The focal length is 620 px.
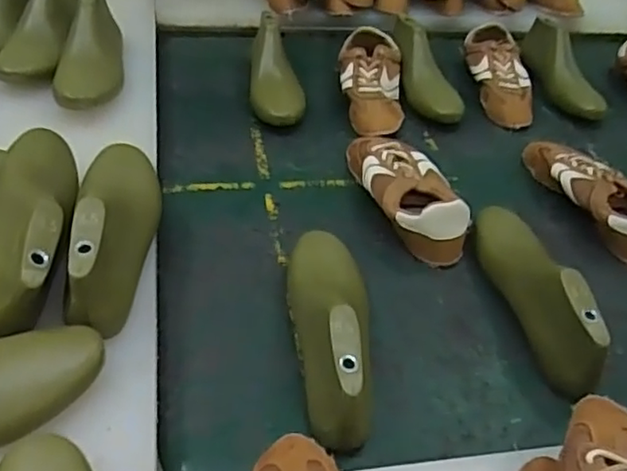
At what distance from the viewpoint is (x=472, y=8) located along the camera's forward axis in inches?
46.66

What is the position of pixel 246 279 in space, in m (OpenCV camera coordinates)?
(-0.075, 0.049, 0.684)

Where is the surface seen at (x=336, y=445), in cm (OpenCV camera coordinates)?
(2.0, 18.0, 52.8)

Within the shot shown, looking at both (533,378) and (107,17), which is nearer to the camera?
(533,378)

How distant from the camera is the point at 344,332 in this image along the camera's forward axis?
1.747ft

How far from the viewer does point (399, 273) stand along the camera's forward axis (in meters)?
0.716

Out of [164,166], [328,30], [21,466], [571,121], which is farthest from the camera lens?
[328,30]

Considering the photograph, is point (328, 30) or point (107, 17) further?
point (328, 30)

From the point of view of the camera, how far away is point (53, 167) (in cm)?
64.9

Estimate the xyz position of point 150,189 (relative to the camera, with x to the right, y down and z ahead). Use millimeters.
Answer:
(-177, -50, 672)

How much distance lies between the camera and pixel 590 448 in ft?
1.402

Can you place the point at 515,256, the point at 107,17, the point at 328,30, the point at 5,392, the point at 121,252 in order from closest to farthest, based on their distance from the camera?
the point at 5,392 < the point at 121,252 < the point at 515,256 < the point at 107,17 < the point at 328,30

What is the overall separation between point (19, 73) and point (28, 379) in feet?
1.670

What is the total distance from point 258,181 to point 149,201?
0.194 metres

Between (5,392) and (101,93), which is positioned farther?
(101,93)

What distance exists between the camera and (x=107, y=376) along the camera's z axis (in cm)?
52.9

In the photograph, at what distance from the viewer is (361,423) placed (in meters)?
0.527

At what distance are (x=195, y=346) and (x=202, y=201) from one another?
224mm

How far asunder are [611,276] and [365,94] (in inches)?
16.84

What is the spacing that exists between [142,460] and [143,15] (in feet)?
2.677

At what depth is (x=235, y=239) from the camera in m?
0.732

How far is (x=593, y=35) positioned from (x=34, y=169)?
1.089 metres

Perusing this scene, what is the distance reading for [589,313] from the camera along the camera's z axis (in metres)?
0.585
